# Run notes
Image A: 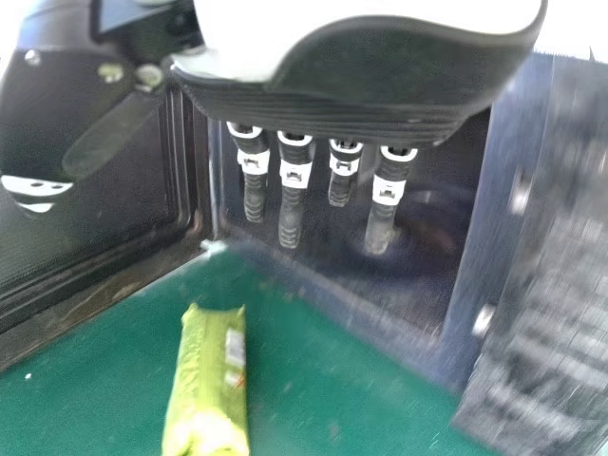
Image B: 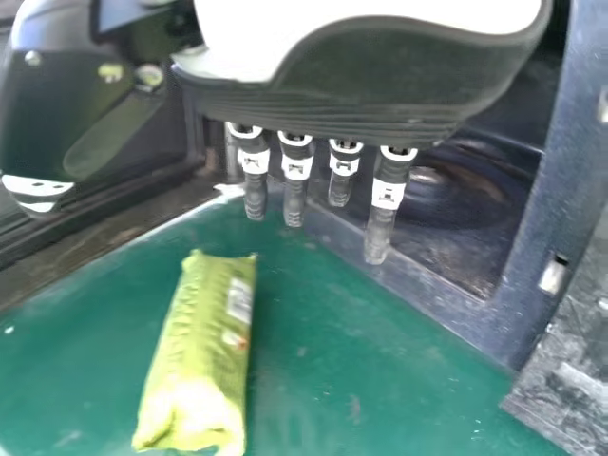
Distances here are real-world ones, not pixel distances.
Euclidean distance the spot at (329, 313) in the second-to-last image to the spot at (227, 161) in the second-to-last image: 197 mm.
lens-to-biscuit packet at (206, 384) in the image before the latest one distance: 198 mm.
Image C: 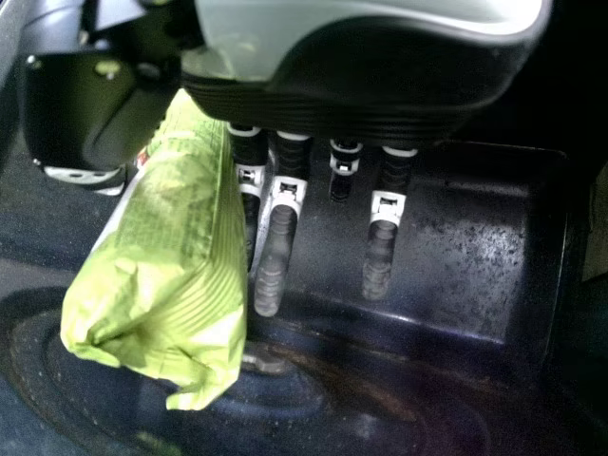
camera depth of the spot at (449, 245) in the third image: 294 mm.
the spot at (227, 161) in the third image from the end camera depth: 378 mm.
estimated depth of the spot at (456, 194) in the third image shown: 299 mm.
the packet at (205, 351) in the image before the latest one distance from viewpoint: 159 mm.
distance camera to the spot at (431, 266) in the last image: 297 mm.
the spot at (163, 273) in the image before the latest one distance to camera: 278 mm.
